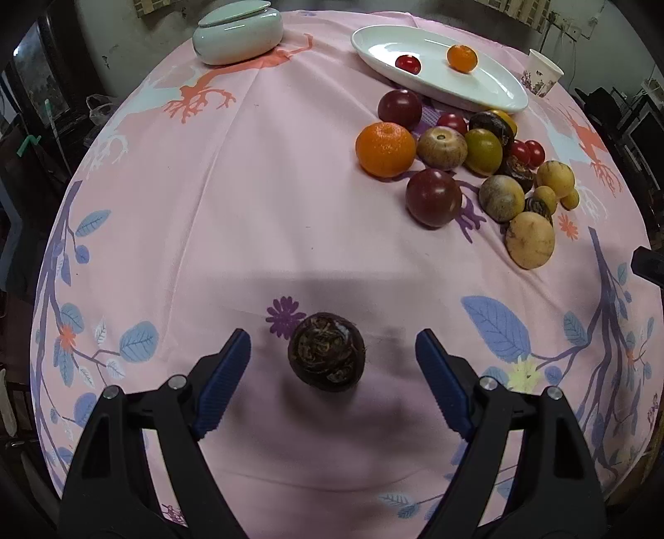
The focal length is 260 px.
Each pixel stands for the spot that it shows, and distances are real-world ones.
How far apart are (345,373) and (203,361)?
2.68 inches

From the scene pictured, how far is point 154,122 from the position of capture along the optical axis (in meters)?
0.206

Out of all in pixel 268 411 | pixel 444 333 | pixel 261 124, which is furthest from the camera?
pixel 261 124

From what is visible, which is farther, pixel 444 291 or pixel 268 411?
pixel 444 291

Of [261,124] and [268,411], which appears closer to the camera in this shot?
[268,411]

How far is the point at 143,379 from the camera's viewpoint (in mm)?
124

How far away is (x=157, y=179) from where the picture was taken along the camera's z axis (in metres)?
0.178

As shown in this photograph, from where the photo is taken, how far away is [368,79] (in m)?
0.234

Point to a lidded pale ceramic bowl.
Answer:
[237,37]

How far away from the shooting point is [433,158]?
0.567 feet

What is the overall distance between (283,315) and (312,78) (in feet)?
0.825

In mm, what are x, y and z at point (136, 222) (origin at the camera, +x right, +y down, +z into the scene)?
(-161, -34, 163)

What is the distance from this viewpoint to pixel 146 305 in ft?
0.468

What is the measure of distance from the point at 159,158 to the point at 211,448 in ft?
0.801

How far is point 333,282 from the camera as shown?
0.514 ft

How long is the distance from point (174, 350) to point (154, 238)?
0.284 ft

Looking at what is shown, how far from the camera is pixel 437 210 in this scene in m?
0.149

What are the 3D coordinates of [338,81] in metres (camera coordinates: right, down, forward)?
(0.007, -0.204, 0.233)

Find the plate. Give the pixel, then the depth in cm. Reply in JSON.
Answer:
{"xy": [498, 91], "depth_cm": 24.9}
